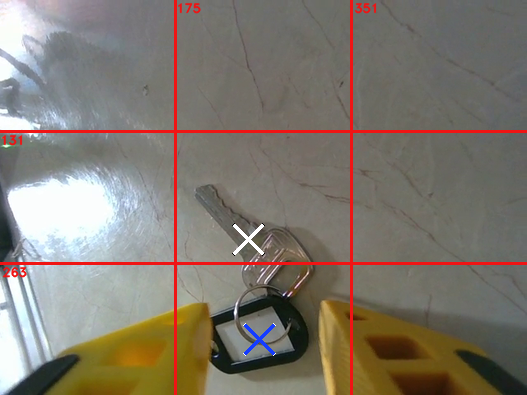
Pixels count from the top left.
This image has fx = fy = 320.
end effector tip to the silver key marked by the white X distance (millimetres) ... 28
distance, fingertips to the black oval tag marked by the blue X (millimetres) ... 21
